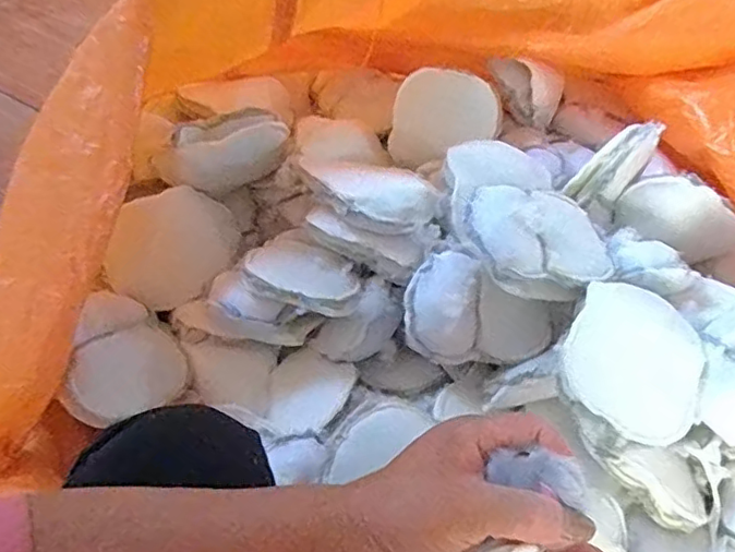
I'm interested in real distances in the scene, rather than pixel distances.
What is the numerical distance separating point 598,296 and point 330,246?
0.979 ft

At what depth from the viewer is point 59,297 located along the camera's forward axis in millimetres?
659

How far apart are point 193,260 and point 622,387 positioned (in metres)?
0.598

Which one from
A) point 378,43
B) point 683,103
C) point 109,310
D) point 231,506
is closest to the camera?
point 231,506

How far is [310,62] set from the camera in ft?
3.110

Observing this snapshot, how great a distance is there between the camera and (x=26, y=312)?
66.1cm

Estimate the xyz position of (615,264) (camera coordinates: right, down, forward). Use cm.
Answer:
(28.0, -1.3, 71.4)

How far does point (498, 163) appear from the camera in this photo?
789mm

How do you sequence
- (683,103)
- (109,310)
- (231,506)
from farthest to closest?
(683,103) > (109,310) > (231,506)

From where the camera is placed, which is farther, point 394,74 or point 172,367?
point 394,74

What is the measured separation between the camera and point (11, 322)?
66.4 centimetres

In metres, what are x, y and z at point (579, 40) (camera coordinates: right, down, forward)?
(0.318, -0.352, 0.947)

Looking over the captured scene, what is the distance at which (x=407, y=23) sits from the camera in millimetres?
968

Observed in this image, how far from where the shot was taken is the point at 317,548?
31.7 cm

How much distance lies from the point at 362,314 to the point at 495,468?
407mm

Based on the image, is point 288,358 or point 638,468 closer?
point 638,468

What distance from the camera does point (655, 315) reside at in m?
0.667

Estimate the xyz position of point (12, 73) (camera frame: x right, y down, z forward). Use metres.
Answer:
(-0.756, -0.431, 1.347)

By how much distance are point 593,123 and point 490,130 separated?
0.637 ft

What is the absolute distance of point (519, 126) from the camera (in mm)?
1001

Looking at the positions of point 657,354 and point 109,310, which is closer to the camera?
point 657,354

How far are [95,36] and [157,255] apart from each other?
302 millimetres

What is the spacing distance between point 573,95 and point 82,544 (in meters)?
0.944
